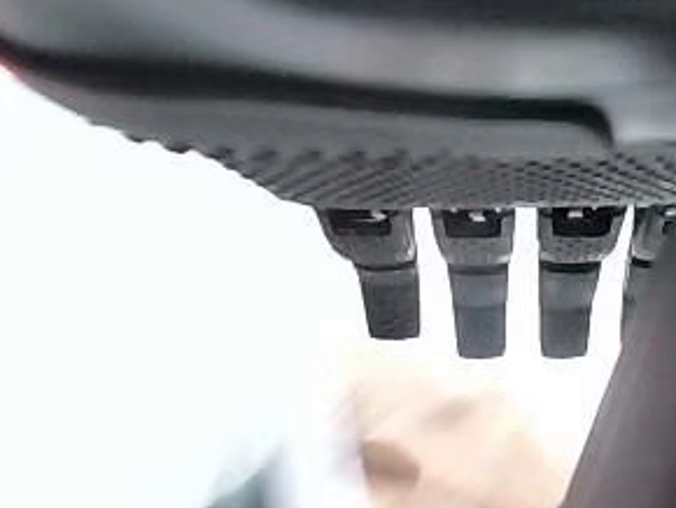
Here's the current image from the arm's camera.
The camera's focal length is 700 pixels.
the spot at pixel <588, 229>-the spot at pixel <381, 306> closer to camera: the spot at pixel <588, 229>
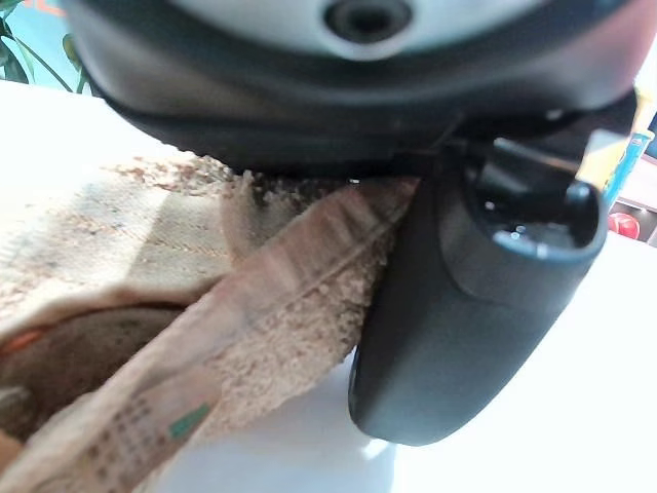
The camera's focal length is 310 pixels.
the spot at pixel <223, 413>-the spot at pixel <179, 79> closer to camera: the spot at pixel <179, 79>
